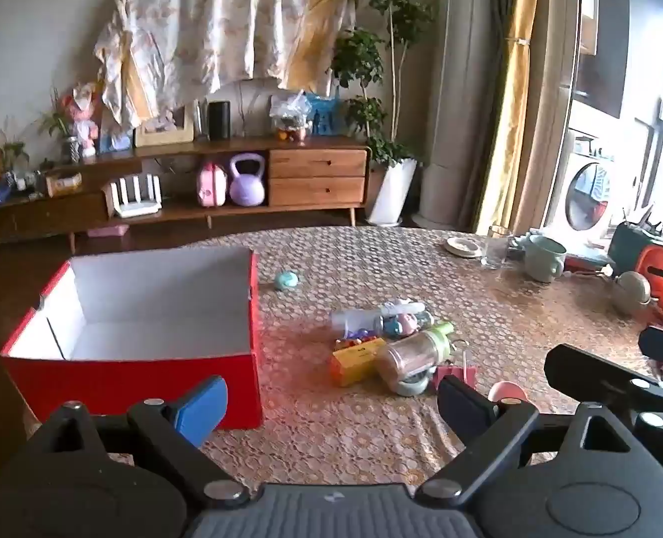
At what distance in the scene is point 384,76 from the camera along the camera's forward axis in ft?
6.012

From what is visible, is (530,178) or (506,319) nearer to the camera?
(506,319)

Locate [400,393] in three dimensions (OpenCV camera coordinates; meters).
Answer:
(0.080, 0.144, 0.409)

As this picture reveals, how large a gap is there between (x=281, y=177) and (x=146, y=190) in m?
0.739

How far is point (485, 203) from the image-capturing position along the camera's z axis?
1830mm

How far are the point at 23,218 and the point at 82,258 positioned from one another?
1.638 meters

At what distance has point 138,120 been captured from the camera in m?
1.635

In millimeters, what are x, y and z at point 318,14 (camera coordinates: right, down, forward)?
(-69, -1360, 1651)

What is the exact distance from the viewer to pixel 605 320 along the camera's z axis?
0.570m

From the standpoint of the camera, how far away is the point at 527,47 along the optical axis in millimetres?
1468

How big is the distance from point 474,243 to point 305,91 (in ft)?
4.717

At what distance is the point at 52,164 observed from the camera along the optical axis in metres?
1.529

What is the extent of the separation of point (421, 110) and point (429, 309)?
5.719 feet

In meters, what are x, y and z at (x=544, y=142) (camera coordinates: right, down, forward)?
(1.130, -0.692, 1.680)

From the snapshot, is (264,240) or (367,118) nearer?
(264,240)

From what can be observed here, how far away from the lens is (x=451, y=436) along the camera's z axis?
14.09 inches

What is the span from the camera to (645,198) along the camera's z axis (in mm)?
2210

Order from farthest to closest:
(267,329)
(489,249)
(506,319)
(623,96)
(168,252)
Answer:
1. (623,96)
2. (489,249)
3. (506,319)
4. (267,329)
5. (168,252)

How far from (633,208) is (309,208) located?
257.2cm

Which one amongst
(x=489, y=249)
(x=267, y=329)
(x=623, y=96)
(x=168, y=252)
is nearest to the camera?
(x=168, y=252)

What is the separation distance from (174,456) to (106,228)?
84.80 inches

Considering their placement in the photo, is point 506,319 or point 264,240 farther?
point 264,240

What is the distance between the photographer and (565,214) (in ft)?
6.371
